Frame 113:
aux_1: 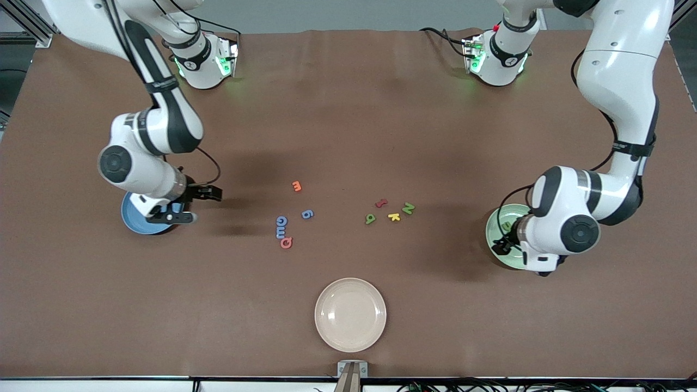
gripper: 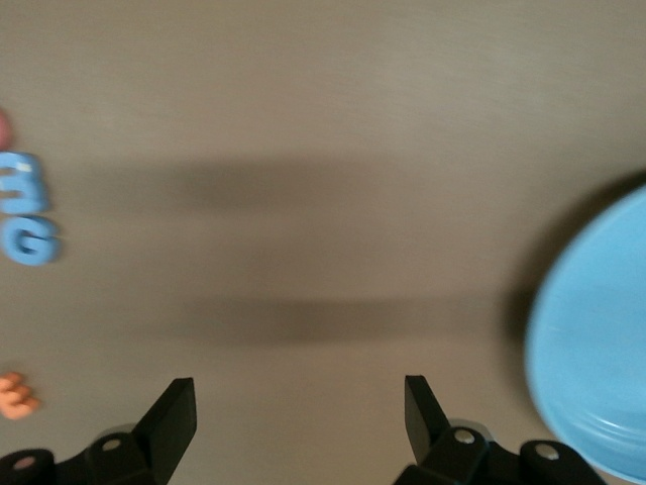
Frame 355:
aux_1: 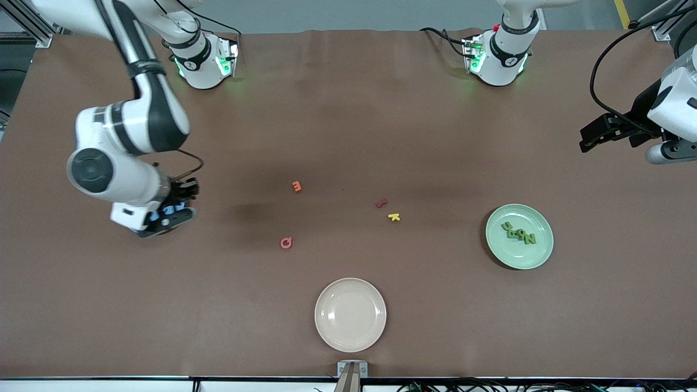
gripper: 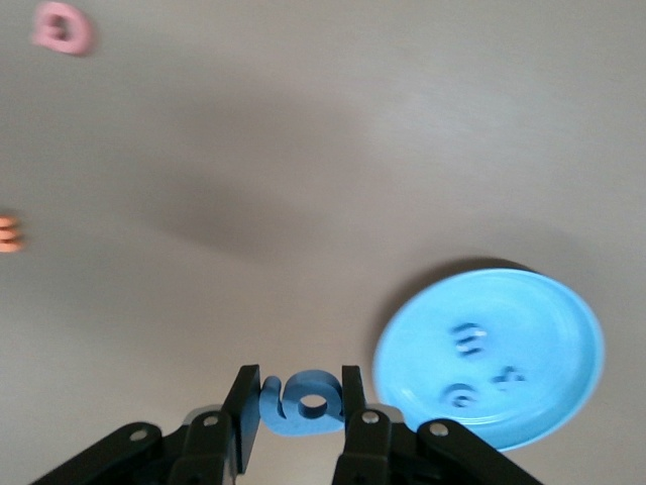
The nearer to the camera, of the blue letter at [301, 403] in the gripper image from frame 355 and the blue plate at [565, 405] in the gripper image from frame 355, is the blue letter.
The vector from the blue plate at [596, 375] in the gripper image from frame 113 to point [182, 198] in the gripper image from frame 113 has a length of 27.8 cm.
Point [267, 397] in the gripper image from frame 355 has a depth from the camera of 14.7 cm.
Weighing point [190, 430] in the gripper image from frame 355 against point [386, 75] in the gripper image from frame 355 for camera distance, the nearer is point [190, 430] in the gripper image from frame 355.
